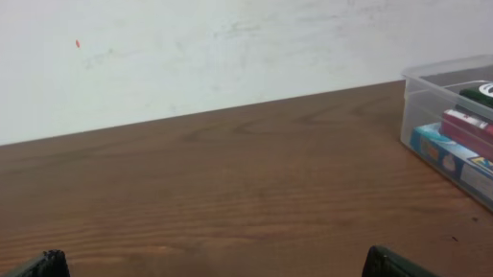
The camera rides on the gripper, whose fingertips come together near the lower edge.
> Is the blue box seen at column 484, row 178 positioned to the left or right of the gripper in this frame?
Right.
> Give the horizontal offset in the image from the fingertips to the container seen at column 457, row 132. Use cm.
Right 28 centimetres.
> If the end effector travels 12 centimetres straight along where it's pointed, does it stop short of the container seen at column 457, row 132?
Yes.
> How far must you still advance to be level with the blue box seen at column 484, row 178, in cm?
20 centimetres.
